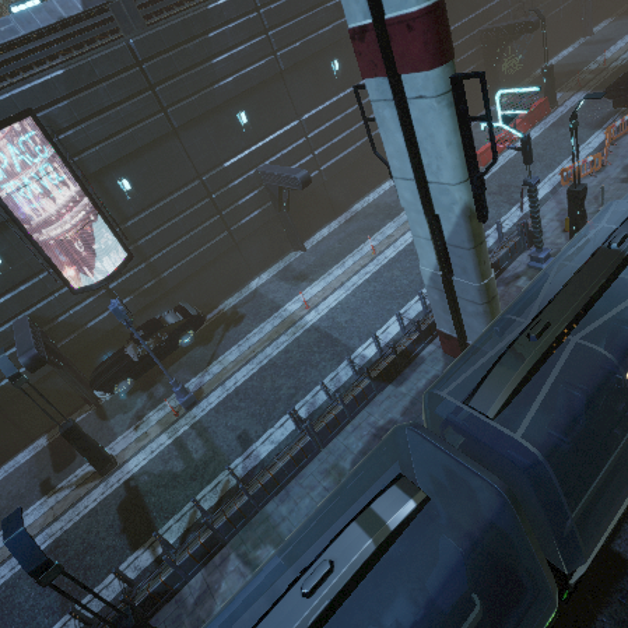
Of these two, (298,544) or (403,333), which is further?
(403,333)

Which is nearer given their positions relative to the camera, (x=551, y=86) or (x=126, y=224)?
(x=126, y=224)

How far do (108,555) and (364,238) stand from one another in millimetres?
16214

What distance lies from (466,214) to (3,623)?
1696cm

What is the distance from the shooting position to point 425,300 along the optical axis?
17.3 meters

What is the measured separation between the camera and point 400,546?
26.5 feet

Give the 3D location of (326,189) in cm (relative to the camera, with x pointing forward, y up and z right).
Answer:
(2409, 697, 69)

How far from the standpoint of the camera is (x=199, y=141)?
1916 centimetres

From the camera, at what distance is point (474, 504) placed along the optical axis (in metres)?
7.84

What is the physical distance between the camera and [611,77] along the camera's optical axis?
2600cm

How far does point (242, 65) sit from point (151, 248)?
913 cm

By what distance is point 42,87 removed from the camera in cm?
1508

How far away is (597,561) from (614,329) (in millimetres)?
5652

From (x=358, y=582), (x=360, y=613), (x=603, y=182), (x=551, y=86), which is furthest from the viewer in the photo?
(x=551, y=86)

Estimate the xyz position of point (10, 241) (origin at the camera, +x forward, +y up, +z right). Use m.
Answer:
(16.45, 2.80, -11.42)

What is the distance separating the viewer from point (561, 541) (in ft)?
29.1

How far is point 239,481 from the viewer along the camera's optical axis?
1365 cm

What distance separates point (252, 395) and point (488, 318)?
8892mm

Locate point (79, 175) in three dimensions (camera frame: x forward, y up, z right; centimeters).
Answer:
(1662, 540, -907)

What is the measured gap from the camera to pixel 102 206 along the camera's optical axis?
58.5 feet

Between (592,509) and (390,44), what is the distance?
9830 millimetres

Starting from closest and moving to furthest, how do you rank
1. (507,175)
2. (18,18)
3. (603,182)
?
(18,18), (603,182), (507,175)

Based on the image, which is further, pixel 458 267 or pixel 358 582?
pixel 458 267
